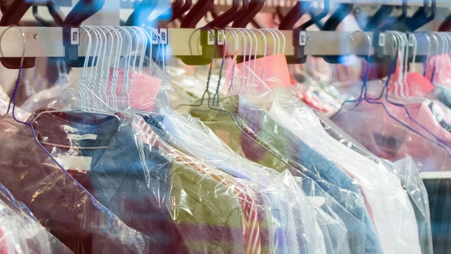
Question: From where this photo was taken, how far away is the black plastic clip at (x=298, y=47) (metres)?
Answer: Around 1.286 meters

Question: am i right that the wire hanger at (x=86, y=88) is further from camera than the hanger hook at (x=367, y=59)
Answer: No

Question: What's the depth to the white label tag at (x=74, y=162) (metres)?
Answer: Around 1.022 meters

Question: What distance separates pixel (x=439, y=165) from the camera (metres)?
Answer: Around 1.220 meters

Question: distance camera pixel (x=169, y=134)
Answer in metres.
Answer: Around 1.041 meters

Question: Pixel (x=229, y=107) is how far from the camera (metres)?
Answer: Around 1.167 meters

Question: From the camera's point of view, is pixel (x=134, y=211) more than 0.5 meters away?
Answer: Yes

